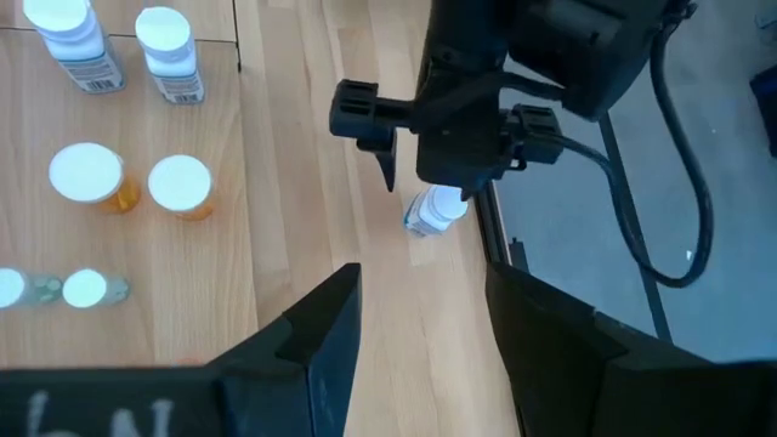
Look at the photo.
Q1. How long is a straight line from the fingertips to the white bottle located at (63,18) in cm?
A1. 34.6 centimeters.

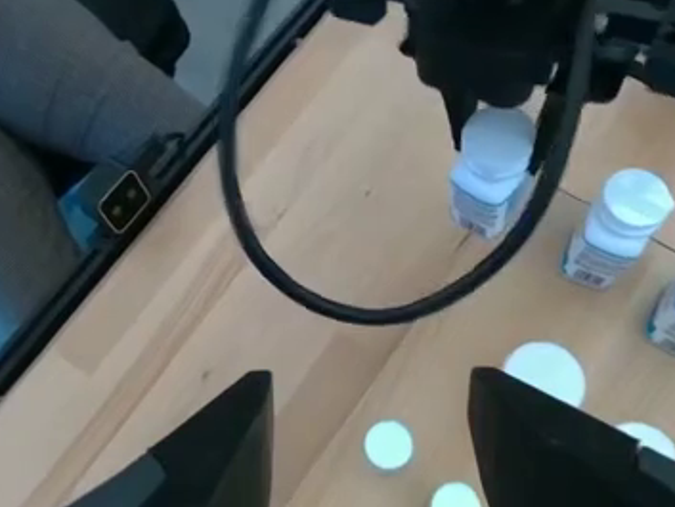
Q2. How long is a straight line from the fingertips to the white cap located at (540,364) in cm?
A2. 26.4 centimeters.

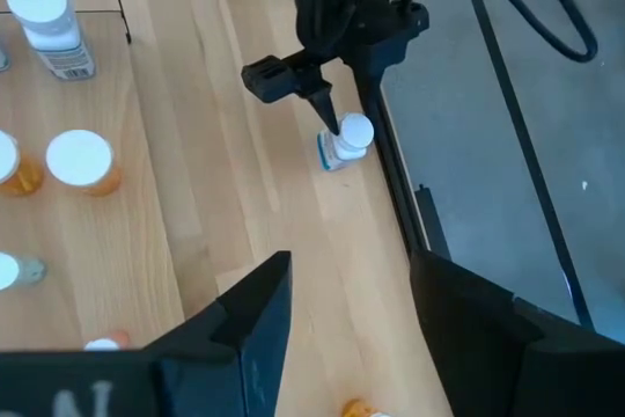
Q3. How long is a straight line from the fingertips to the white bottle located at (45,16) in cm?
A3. 32.0 centimeters.

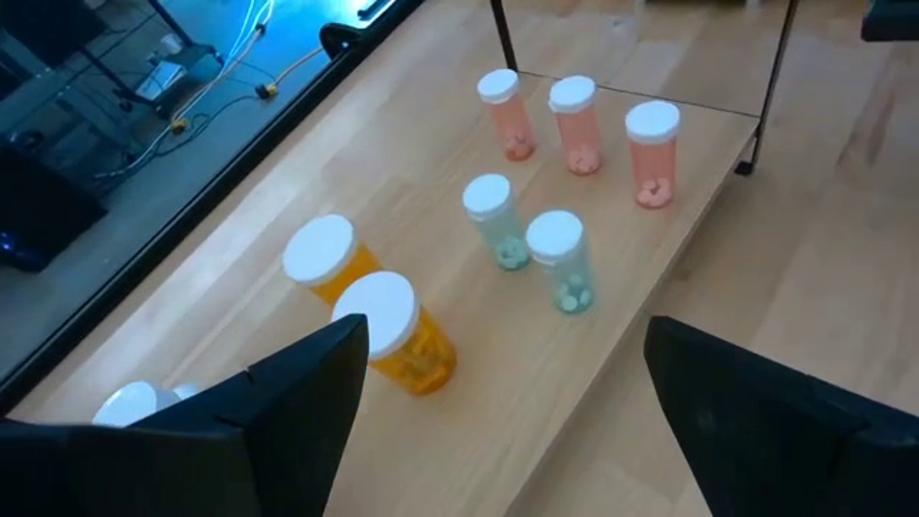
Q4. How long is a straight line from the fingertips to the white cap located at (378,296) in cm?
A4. 12.6 centimeters.

